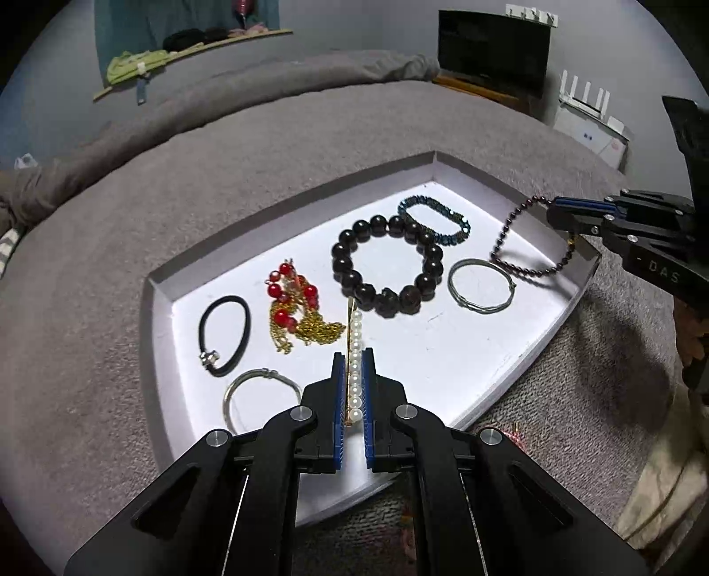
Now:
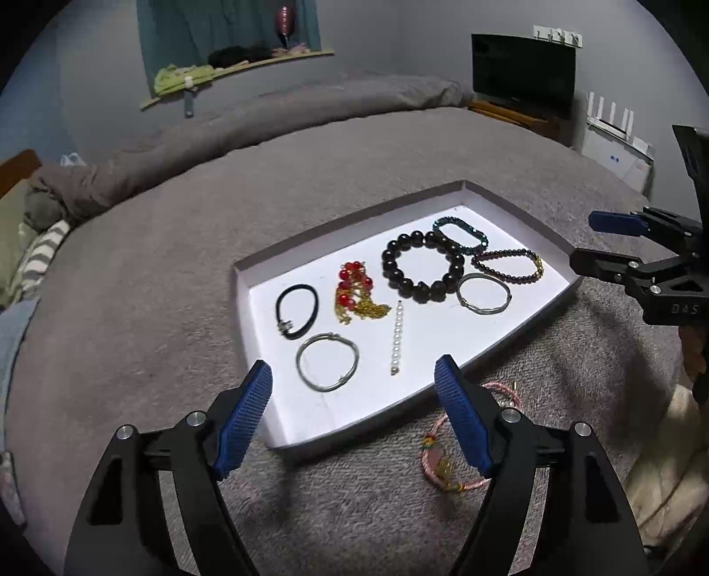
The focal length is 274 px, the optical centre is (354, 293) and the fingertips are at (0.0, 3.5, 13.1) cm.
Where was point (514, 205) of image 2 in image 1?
[497, 179]
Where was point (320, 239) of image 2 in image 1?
[254, 233]
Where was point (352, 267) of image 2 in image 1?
[290, 272]
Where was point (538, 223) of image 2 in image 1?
[528, 202]
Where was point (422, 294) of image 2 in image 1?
[389, 305]
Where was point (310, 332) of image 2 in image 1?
[240, 367]
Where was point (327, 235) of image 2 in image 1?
[262, 227]
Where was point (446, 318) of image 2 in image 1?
[422, 338]
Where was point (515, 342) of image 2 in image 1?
[525, 370]
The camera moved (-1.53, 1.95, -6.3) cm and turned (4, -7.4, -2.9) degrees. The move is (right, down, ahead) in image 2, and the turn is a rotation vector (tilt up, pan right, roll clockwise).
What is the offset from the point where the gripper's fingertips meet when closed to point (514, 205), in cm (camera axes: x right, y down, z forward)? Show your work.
Same point in image 1: (497, 179)
Lens distortion: too large to triangulate
Depth ~ 25.0 cm
Right of the camera ~ 17.4 cm
Down from the camera ~ -9.6 cm
From the fingertips = (right, down, depth) - fingertips = (17.4, -9.6, 25.0) - (0.0, 3.5, 13.1) = (17.4, -13.1, 11.9) cm
Between the fingers? no
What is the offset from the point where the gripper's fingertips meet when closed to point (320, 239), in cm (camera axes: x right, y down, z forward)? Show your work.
Same point in image 1: (254, 233)
Lens distortion: too large to triangulate
Depth ~ 27.4 cm
Right of the camera = (x - centre x) * depth / focal length = (320 - 354) * 27.4 / 274 = -3.4 cm
Down from the camera = (y - centre y) * depth / focal length = (239 - 293) * 27.4 / 274 = -5.4 cm
From the fingertips = (right, down, depth) - fingertips = (-3.4, -5.4, 27.4) - (0.0, 3.5, 13.1) = (-3.4, -8.9, 14.3) cm
Between the fingers? no
